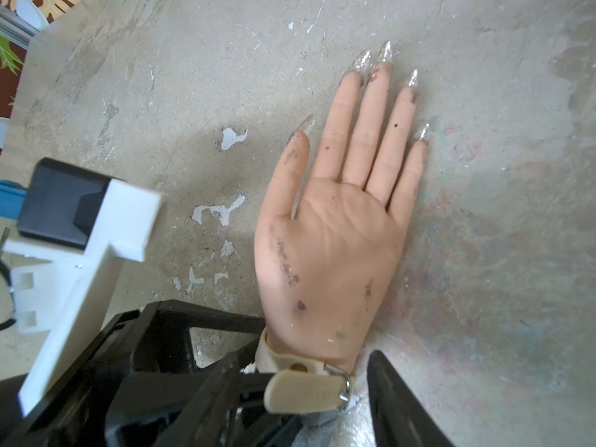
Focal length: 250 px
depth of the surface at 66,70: 42.9 cm
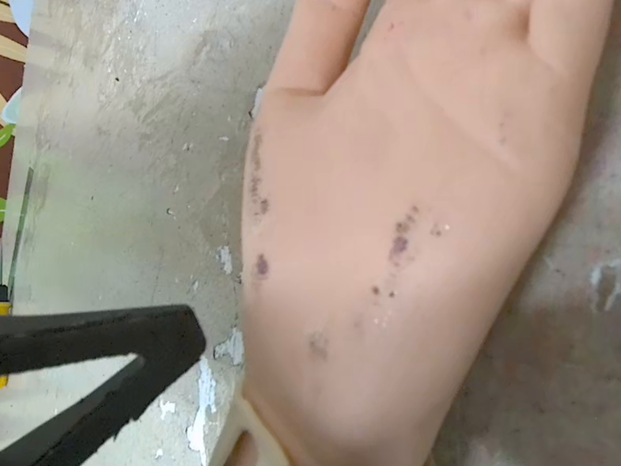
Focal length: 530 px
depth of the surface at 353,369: 10.4 cm
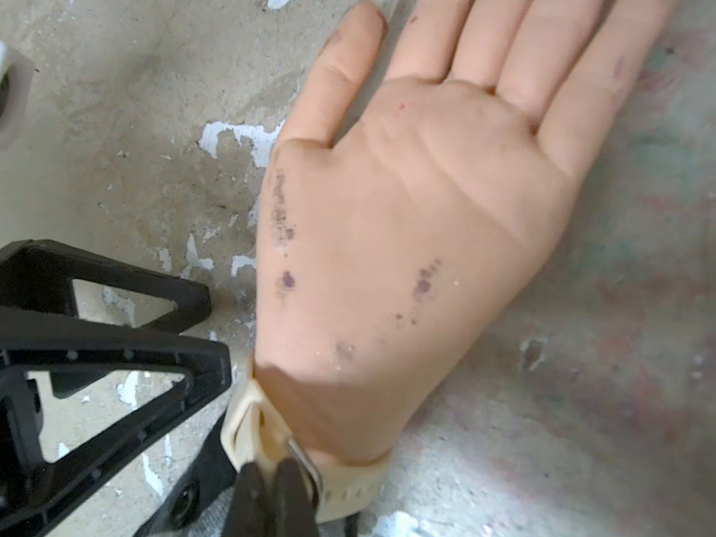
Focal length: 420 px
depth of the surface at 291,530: 7.4 cm
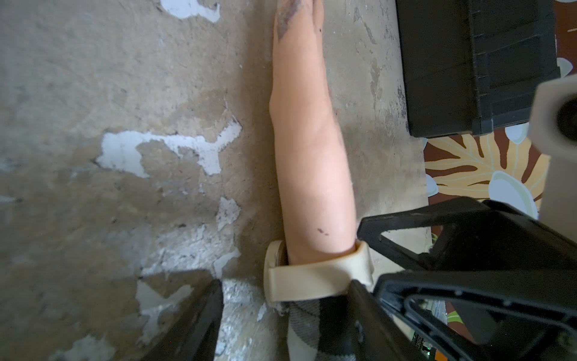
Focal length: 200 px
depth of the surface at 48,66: 6.4 cm
